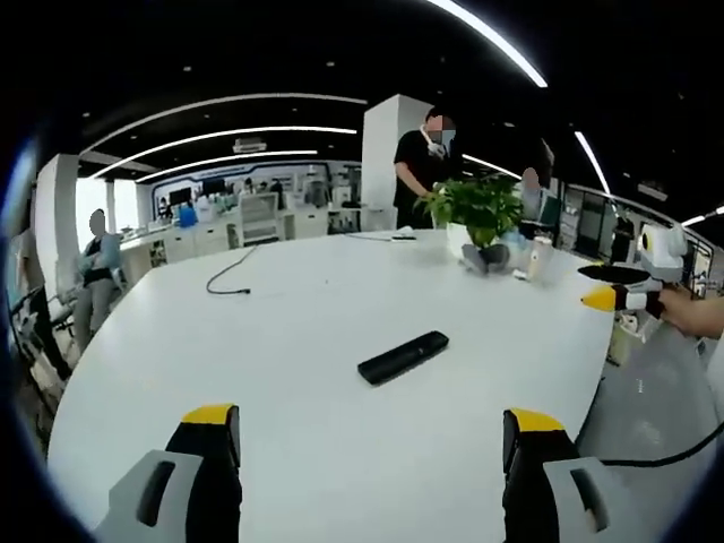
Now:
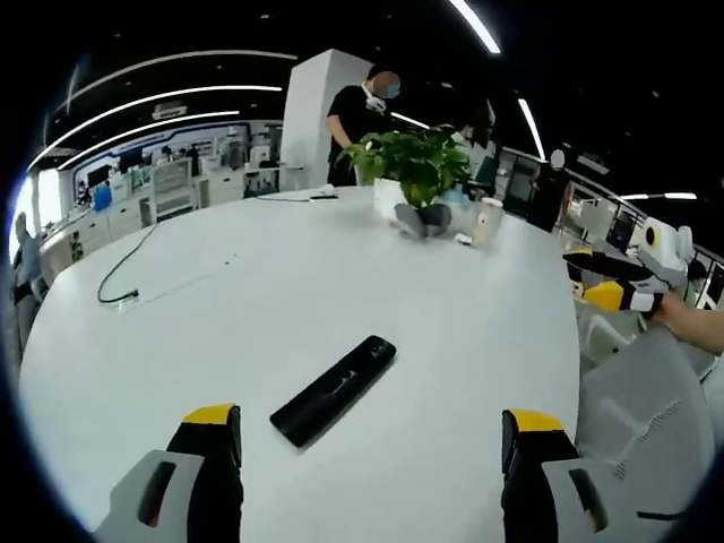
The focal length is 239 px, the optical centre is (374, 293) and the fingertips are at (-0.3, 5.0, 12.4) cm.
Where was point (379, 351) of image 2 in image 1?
[437, 341]
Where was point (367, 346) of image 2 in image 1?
[430, 336]
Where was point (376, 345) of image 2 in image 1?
[436, 337]
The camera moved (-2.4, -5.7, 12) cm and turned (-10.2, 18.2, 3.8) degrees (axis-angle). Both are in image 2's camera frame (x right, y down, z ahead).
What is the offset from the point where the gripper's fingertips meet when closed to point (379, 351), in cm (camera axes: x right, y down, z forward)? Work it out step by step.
Match in image 1: (437, 341)
Lens distortion: small
Corrected for the turn = (437, 341) rotated by (10.2, -18.2, -3.8) degrees = (361, 295)
Parallax in y = 295 - 351 = -56 px
Pixels from centre = 295 - 293 = 2 px
Depth = (focal length · move down - pixels from centre · move ahead) / parallax = (239 · (-5.7) - 2 · 12) / (-56) = (-1362.3 - 24) / (-56) = -1386.3 / (-56) = 24.8 cm
Right of the camera = (x - centre x) · depth / focal length = (379 - 374) · 24.8 / 239 = 0.5 cm
Down from the camera = (y - centre y) · depth / focal length = (351 - 293) · 24.8 / 239 = 6.0 cm
From the fingertips = (right, down, depth) - fingertips = (0.5, 6.0, 24.8) - (-0.3, 5.0, 12.4) = (0.8, 1.0, 12.4) cm
Would the fingertips close on that exact spot? no
